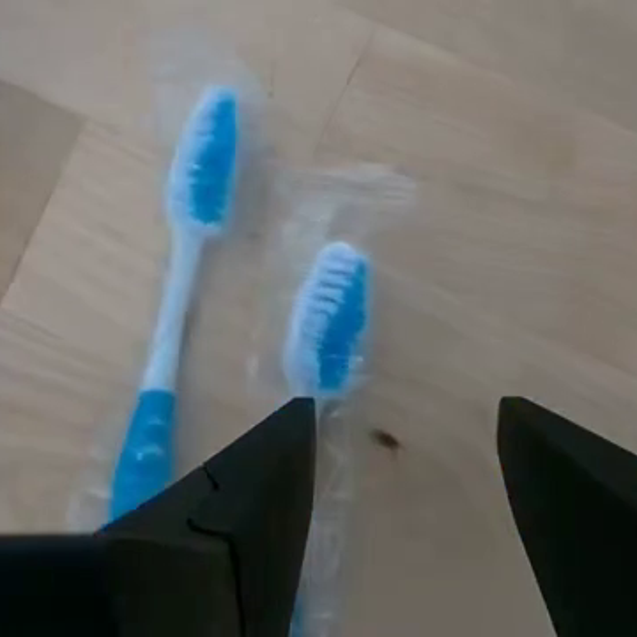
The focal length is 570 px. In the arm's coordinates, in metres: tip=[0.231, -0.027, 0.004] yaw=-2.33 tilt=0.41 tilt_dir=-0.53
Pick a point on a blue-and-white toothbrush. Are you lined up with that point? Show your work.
Blue-and-white toothbrush: at (326, 337)
Spot straight below the gripper: (406, 409)
Offset right in the picture: about -0.017 m
Offset up in the picture: about 0.015 m
Picture right, in the arm's axes = (cos(yaw), sin(yaw)) = (cos(-2.33), sin(-2.33)) = (-0.688, -0.725)
Picture up, in the arm's axes = (-sin(yaw), cos(yaw)) = (0.725, -0.688)
Move = offset right * picture right + offset up * picture up = -0.017 * (-0.688, -0.725) + 0.015 * (0.725, -0.688) = (0.023, 0.002) m
Goal = tip + move = (0.231, -0.027) + (0.023, 0.002) = (0.254, -0.025) m
Length of the move = sqrt(0.023^2 + 0.002^2) = 0.023 m
Lined up (within 0.02 m)? 0.023 >= 0.02, so no
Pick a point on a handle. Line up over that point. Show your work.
Handle: at (142, 475)
Spot straight below the gripper: (406, 409)
Offset right in the picture: about -0.056 m
Offset up in the picture: about -0.013 m
Picture right, in the arm's axes = (cos(yaw), sin(yaw)) = (cos(-2.33), sin(-2.33)) = (-0.688, -0.725)
Picture up, in the arm's axes = (-sin(yaw), cos(yaw)) = (0.725, -0.688)
Move = offset right * picture right + offset up * picture up = -0.056 * (-0.688, -0.725) + (-0.013) * (0.725, -0.688) = (0.029, 0.050) m
Goal = tip + move = (0.231, -0.027) + (0.029, 0.050) = (0.260, 0.023) m
Length of the move = sqrt(0.029^2 + 0.050^2) = 0.058 m
Lined up to begin with (within 0.02 m)? 0.058 >= 0.02, so no
